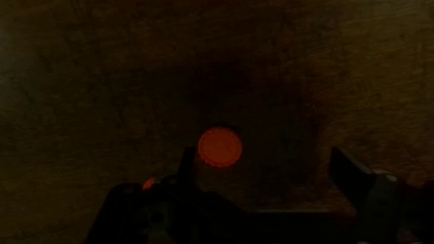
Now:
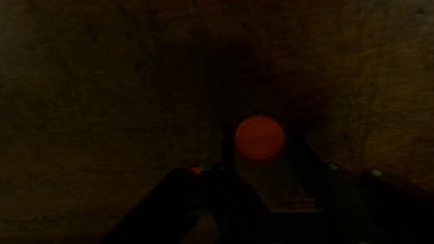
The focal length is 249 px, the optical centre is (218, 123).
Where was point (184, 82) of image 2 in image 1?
[131, 101]
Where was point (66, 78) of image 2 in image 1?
[28, 103]
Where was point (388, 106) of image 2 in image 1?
[314, 111]
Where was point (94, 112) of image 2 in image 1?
[56, 132]
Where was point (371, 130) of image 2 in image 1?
[304, 133]
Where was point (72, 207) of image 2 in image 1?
[48, 221]
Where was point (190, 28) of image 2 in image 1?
[128, 54]
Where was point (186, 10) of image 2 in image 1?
[122, 39]
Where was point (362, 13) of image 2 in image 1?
[272, 32]
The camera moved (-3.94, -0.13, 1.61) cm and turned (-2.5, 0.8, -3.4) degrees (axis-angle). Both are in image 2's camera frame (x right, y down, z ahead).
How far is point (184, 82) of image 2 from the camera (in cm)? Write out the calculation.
Match in image 1: (131, 101)
Lens distortion: small
Corrected for the turn = (131, 101) rotated by (2.5, -0.8, 3.4) degrees = (128, 85)
Shift in x = 128 − 184 = -56 px
Pixels from centre = 128 − 218 = -90 px
Depth = (focal length × move right − pixels from centre × move ahead) ÷ shift = (249 × (-3.94) − (-90) × 1.61) ÷ (-56) = (-981.06 − (-144.9)) ÷ (-56) = -836.16 ÷ (-56) = 14.9 cm
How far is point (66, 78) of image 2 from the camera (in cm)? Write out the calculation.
Match in image 1: (28, 103)
Lens distortion: small
Corrected for the turn = (28, 103) rotated by (2.5, -0.8, 3.4) degrees = (23, 80)
Shift in x = 23 − 66 = -43 px
Pixels from centre = 23 − 218 = -195 px
Depth = (focal length × move right − pixels from centre × move ahead) ÷ shift = (249 × (-3.94) − (-195) × 1.61) ÷ (-43) = (-981.06 − (-313.95)) ÷ (-43) = -667.11 ÷ (-43) = 15.5 cm
